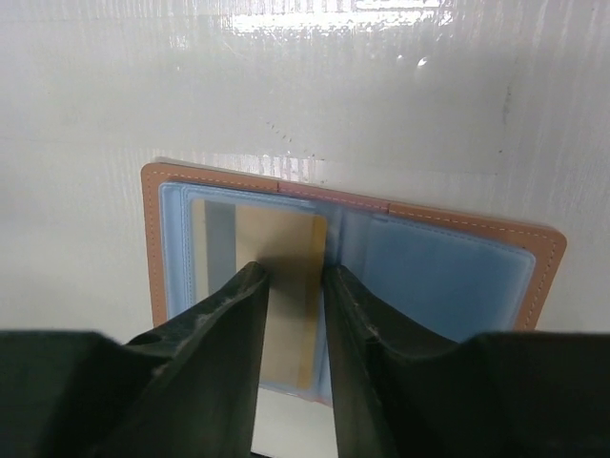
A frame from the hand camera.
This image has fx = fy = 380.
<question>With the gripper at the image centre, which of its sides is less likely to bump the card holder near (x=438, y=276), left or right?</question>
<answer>left</answer>
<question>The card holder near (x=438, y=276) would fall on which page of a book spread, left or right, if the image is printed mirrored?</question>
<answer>left</answer>
